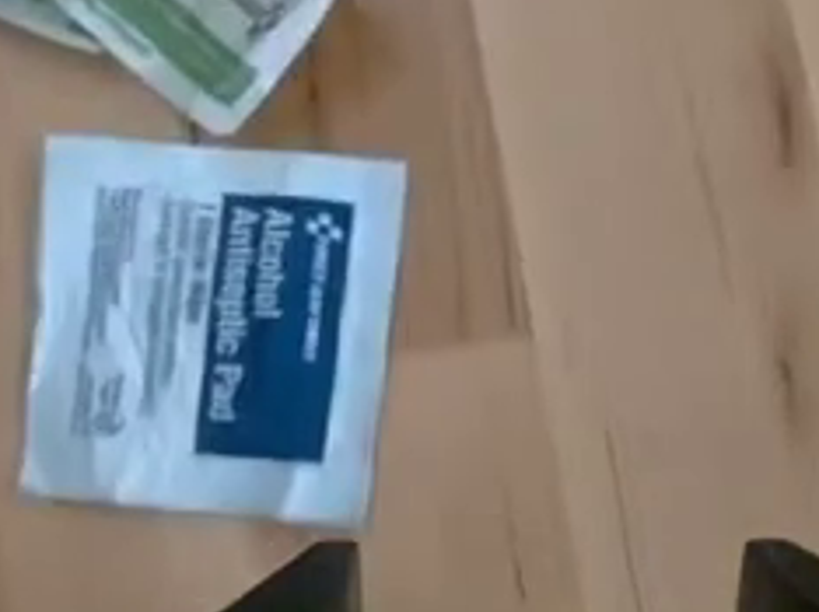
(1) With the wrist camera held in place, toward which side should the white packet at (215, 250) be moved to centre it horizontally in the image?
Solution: Right.
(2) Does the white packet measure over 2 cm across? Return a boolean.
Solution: True
